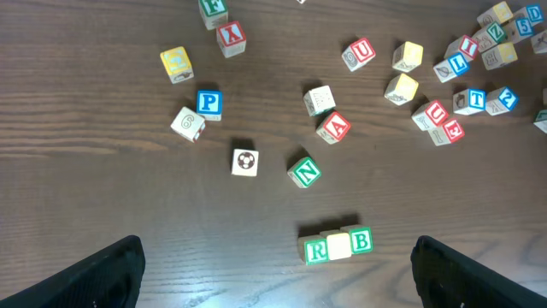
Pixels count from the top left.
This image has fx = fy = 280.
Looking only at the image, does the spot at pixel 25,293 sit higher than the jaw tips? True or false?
False.
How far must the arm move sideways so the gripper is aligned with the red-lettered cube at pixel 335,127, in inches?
right 3.1
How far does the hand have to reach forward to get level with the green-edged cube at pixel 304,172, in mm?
236
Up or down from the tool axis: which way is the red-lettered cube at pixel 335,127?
down
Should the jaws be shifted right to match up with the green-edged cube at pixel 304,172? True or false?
True.
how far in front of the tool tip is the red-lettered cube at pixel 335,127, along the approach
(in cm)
27.5
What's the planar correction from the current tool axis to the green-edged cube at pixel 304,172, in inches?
right 1.5, down 4.1
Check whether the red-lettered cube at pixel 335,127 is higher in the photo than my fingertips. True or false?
True.
